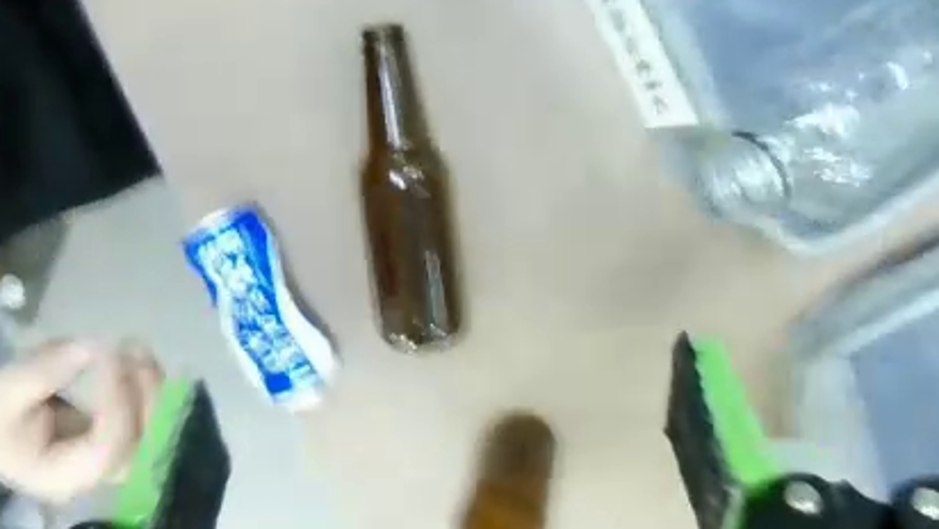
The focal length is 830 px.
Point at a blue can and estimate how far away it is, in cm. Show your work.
Pixel: (290, 356)
Endpoints: (212, 214), (311, 404)
Apparent size = √((311 - 212)² + (404 - 214)²) = 214 px
True size ≈ 13.6 cm
Depth = focal length × true size / apparent size = 830 × 13.6 / 214 = 52.7 cm
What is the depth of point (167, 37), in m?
0.535
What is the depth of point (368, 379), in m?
0.543
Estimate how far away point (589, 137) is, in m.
0.488
